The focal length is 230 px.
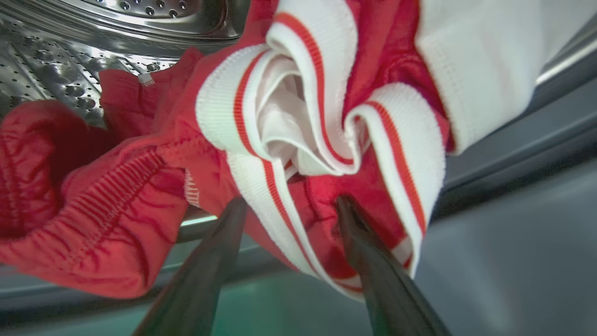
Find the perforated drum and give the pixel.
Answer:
(70, 70)

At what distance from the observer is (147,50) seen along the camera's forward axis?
0.26 m

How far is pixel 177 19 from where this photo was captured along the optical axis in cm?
25.7

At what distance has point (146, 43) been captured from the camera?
0.26m

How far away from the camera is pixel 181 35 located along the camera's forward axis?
268 mm
